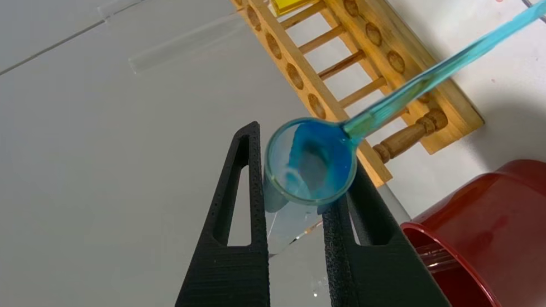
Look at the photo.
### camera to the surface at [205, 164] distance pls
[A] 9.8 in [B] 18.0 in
B

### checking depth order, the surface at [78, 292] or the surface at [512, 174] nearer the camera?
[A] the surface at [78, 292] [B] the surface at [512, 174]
B

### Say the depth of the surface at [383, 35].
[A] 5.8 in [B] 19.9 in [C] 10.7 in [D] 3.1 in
C

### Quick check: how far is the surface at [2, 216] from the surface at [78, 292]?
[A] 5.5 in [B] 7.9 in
A

